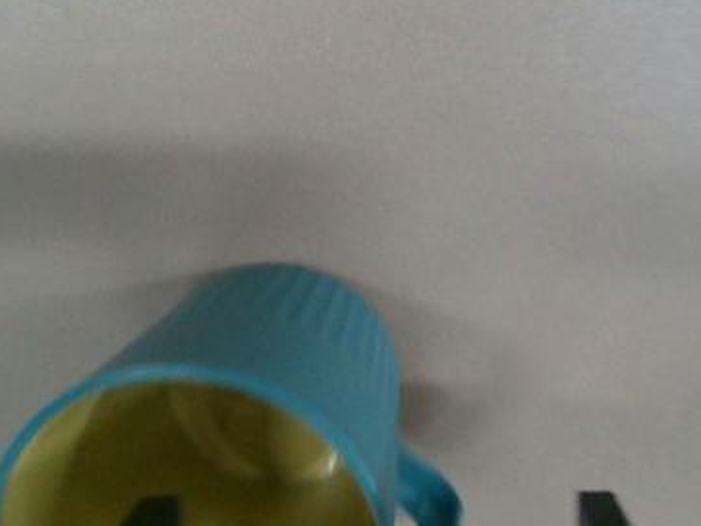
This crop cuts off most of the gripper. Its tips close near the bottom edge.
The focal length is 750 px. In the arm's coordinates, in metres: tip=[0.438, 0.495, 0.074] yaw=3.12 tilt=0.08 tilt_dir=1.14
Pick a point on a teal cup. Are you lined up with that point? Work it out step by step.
Teal cup: pixel (232, 490)
Spot straight below the gripper: (380, 513)
Gap right in the image ≈ -0.048 m
Gap up in the image ≈ -0.024 m (measured in the arm's xy plane; from this camera angle, the point appears above the landing spot)
Image right, in the arm's axes = (cos(yaw), sin(yaw)) = (cos(3.12), sin(3.12)) = (-1.000, 0.022)
Image up, in the arm's axes = (-sin(yaw), cos(yaw)) = (-0.022, -1.000)
Move = gap right * image right + gap up * image up = -0.048 * (-1.000, 0.022) + (-0.024) * (-0.022, -1.000) = (0.049, 0.023) m
Target = tip + move = (0.438, 0.495) + (0.049, 0.023) = (0.487, 0.518) m
Distance to move = sqrt(0.049^2 + 0.023^2) = 0.054 m
Lined up (within 0.02 m)? 0.054 >= 0.02, so no
